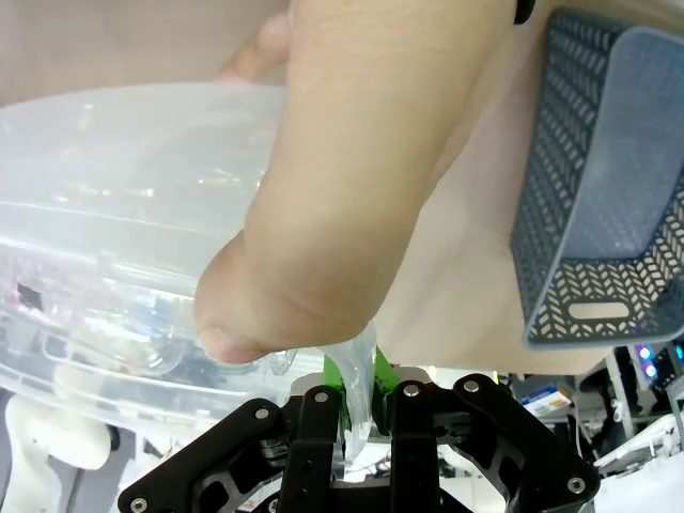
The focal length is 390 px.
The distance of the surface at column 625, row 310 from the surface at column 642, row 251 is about 100 mm.
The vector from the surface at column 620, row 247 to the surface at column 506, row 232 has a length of 162 mm.
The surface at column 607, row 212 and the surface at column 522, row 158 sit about 133 mm from each other.
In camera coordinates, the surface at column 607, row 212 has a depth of 361 mm.
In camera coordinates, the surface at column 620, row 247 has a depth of 393 mm.
